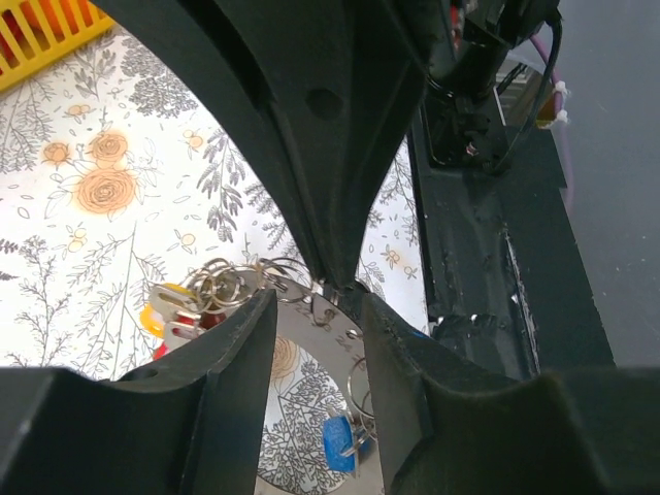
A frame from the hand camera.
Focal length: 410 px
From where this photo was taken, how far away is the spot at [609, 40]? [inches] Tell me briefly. The z-distance from the camera to the spot at [609, 40] is 16.8 inches.
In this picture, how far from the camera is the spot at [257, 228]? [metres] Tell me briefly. The spot at [257, 228] appears at a camera distance of 0.295 metres.
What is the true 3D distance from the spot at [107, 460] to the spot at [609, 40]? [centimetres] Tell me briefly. The distance from the spot at [107, 460] to the spot at [609, 40] is 56.2 centimetres.
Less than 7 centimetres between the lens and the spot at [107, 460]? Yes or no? Yes.
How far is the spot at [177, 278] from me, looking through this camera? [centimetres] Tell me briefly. The spot at [177, 278] lies at roughly 27.4 centimetres from the camera.
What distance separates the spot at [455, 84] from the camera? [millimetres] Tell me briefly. In camera coordinates, the spot at [455, 84] has a depth of 347 millimetres.
